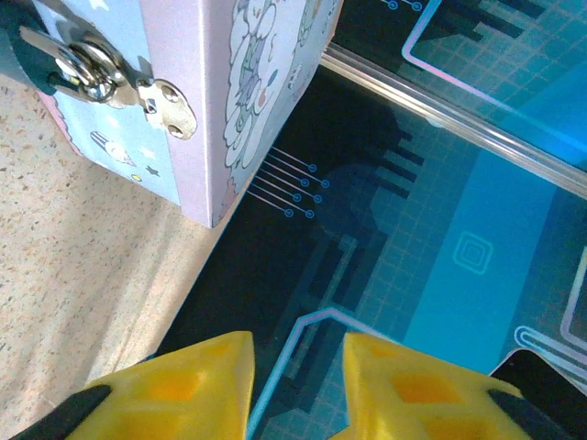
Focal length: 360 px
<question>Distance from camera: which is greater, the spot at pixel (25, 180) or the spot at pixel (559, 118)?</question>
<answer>The spot at pixel (559, 118)</answer>
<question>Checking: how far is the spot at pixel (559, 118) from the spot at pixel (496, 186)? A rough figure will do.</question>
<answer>About 17 cm</answer>
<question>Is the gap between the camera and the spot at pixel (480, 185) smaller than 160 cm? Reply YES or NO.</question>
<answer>YES</answer>
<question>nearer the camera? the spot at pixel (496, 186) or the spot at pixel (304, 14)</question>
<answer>The spot at pixel (304, 14)</answer>
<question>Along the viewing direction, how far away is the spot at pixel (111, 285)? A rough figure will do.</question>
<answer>About 28 cm</answer>
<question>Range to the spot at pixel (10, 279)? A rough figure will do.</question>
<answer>About 17 cm</answer>
